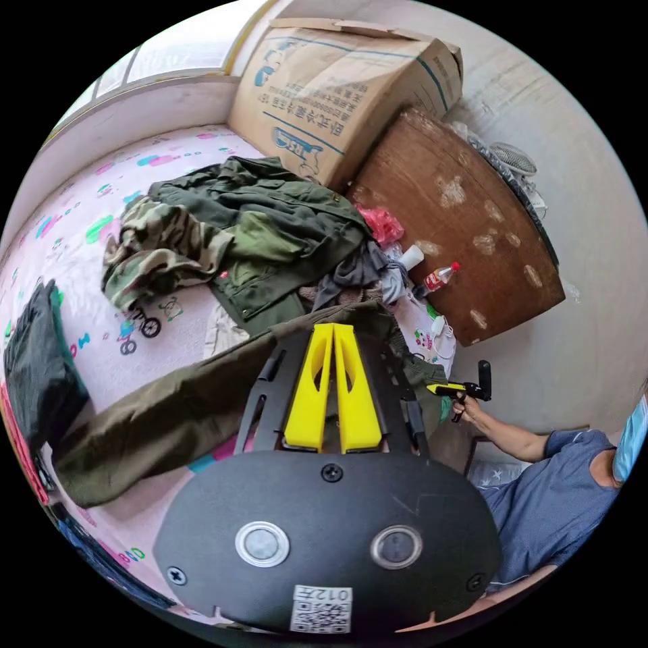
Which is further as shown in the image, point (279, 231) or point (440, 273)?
point (440, 273)

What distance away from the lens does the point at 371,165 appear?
0.68 meters

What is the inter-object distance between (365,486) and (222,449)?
0.41m

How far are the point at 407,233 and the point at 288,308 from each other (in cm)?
70.7

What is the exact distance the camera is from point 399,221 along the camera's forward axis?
2.588 ft

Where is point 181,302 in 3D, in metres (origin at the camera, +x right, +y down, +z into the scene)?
(-0.400, -0.075, 0.425)

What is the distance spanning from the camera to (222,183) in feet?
1.75

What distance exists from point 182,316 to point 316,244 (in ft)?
1.36

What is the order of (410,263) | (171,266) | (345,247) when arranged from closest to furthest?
(171,266) → (345,247) → (410,263)

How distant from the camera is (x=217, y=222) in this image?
0.46 m

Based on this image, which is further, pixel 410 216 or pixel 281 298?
pixel 410 216

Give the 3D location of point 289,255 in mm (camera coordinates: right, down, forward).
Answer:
(-103, -201, 485)

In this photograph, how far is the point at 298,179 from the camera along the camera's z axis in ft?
2.44

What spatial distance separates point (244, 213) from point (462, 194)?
830 mm

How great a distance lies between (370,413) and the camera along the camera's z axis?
0.07 metres

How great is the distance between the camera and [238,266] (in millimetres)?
476

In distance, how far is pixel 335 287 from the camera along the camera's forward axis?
52.6cm

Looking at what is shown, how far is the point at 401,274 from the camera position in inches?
27.40

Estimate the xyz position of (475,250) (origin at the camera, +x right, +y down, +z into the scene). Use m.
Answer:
(0.647, -0.350, 0.639)

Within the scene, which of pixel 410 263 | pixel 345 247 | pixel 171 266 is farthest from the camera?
pixel 410 263

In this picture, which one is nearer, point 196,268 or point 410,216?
point 196,268

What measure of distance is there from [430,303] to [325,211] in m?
0.72

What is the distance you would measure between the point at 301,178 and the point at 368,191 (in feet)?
1.09
